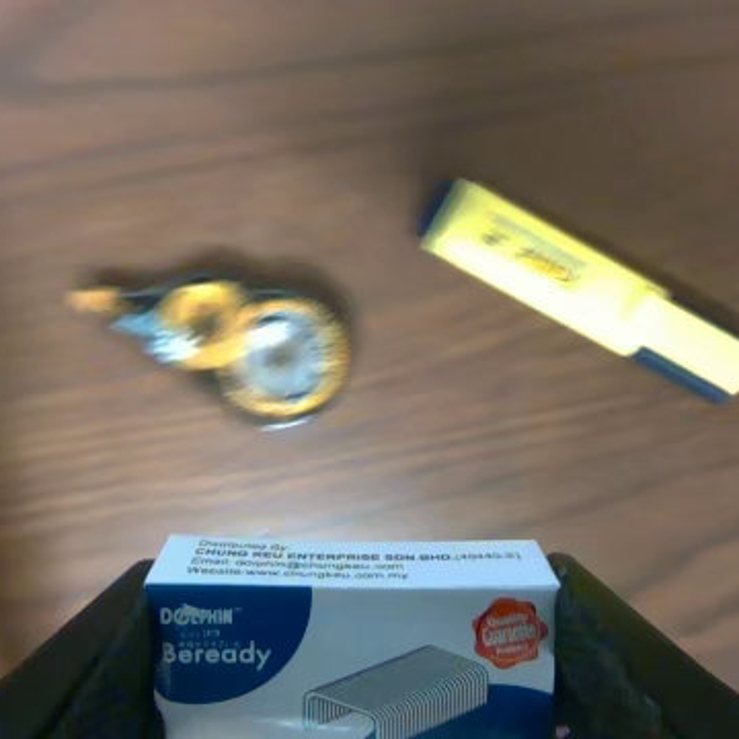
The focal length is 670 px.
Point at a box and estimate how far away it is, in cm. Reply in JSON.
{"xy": [331, 639], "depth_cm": 8.0}
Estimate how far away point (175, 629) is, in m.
0.08
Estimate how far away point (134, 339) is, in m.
0.24
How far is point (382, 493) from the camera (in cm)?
23.6
